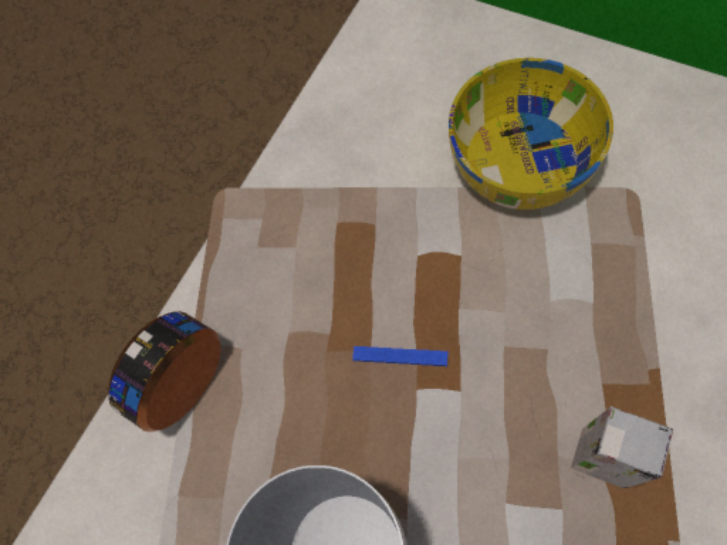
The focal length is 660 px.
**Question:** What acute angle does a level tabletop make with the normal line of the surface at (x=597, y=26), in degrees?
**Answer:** 0

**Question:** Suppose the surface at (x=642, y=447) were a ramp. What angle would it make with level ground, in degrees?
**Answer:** 0

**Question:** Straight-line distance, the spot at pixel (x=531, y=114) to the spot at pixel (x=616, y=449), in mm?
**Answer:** 309

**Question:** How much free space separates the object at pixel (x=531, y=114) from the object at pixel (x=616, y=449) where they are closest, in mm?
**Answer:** 167

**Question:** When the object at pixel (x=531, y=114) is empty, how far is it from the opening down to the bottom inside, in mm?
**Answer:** 51

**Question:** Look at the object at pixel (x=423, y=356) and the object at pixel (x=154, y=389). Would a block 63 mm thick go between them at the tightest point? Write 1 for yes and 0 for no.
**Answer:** 1

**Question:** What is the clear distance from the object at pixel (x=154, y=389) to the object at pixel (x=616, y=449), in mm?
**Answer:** 268

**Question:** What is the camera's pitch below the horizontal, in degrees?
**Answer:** 67

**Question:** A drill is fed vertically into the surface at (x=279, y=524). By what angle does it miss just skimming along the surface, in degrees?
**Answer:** 3

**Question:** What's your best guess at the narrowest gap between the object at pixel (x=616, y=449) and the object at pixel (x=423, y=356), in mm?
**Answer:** 107

